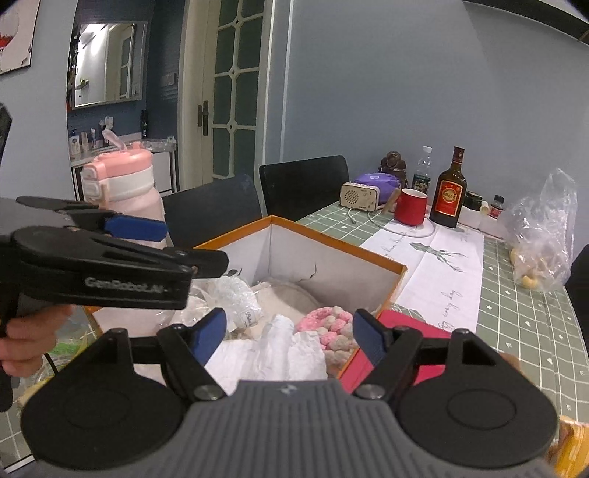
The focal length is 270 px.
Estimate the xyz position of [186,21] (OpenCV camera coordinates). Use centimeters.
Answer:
(-69.8, -152.7, 128.3)

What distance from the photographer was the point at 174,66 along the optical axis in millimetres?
1527

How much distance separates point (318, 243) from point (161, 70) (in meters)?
2.121

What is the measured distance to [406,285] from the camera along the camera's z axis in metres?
0.484

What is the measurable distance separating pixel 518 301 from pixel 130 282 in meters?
0.668

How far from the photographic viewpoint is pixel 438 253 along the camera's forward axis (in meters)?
0.607

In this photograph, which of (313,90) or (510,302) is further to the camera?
(313,90)

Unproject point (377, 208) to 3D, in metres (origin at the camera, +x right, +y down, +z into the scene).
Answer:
(0.271, -0.124, 0.828)

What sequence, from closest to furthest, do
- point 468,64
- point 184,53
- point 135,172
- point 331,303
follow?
point 135,172, point 331,303, point 468,64, point 184,53

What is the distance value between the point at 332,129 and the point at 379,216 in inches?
19.91

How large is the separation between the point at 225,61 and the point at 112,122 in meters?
0.978

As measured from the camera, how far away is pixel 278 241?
1.393 feet

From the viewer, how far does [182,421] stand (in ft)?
0.150

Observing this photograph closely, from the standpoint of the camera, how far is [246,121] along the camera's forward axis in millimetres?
1497

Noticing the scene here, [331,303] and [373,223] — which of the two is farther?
[373,223]

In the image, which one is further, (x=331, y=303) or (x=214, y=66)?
(x=214, y=66)

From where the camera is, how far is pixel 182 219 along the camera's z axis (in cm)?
50.2

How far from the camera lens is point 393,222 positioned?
2.510 ft

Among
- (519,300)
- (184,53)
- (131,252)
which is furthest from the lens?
(184,53)

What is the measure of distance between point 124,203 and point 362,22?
1134 mm

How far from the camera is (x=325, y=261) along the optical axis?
1.271 feet

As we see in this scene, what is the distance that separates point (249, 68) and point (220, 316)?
5.327 ft

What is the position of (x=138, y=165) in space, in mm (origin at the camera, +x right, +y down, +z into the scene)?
(-143, -79, 226)
